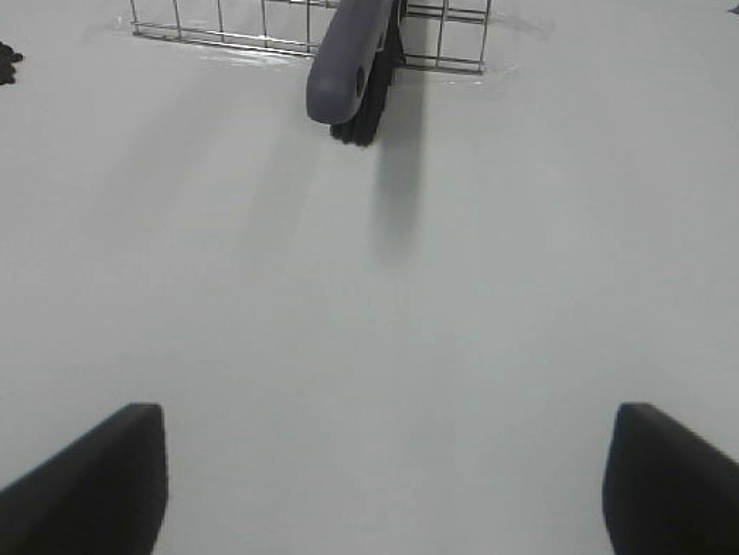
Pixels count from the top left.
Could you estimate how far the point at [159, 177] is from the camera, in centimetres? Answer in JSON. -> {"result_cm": 48.6}
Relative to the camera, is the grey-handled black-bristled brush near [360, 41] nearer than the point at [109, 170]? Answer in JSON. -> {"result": true}
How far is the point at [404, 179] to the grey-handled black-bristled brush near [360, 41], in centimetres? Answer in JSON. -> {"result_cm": 13.5}
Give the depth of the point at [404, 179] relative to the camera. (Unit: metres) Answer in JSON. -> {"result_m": 0.495}
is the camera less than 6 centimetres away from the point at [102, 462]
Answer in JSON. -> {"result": false}
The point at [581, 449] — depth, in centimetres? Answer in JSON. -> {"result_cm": 36.7}
